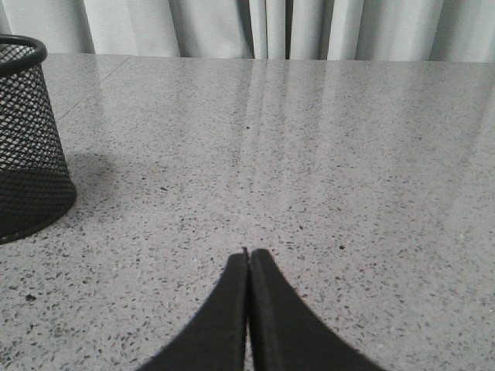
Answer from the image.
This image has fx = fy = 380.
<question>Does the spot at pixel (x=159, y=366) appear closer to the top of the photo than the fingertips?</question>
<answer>No.</answer>
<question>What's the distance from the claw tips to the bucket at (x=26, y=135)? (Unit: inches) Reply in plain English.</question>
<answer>Measured from the fingertips, the bucket at (x=26, y=135) is 6.4 in away.</answer>
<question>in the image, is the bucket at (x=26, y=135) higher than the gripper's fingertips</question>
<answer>Yes.</answer>
